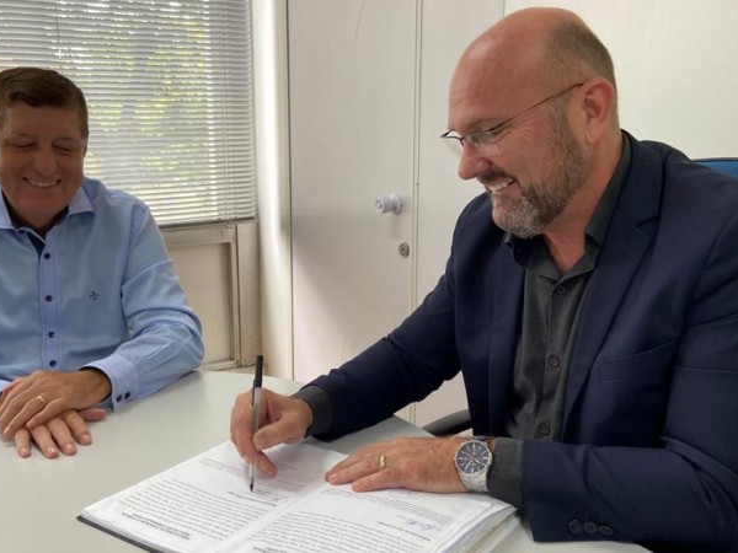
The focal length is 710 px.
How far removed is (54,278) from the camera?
1.54 m

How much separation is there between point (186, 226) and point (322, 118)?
0.87 meters

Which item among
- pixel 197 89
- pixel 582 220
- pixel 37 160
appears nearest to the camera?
pixel 582 220

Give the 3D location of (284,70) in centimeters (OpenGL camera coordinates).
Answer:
(-35, 86, -293)

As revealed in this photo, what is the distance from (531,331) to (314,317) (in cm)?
185

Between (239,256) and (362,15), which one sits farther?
(239,256)

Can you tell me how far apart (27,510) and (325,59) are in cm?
208

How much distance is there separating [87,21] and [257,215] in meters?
1.09

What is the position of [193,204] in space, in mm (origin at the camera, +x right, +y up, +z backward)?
(-791, 325, -3172)

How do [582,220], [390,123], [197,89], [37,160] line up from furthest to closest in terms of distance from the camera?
1. [197,89]
2. [390,123]
3. [37,160]
4. [582,220]

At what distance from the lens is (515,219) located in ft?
3.78

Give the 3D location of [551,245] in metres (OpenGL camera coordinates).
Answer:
(0.31, 0.05, -1.21)

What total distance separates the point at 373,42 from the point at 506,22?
1.29 metres

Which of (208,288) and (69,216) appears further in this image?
(208,288)

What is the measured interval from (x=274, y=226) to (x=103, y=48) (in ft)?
3.34

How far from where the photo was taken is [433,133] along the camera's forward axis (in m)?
2.08

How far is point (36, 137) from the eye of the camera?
1.51 metres

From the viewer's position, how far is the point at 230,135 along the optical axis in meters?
3.19

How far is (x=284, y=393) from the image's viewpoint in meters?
1.31

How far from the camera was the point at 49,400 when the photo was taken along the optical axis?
118cm

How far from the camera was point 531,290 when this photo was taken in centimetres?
119

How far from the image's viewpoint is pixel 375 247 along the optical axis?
2.47 m

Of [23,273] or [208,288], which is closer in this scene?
[23,273]
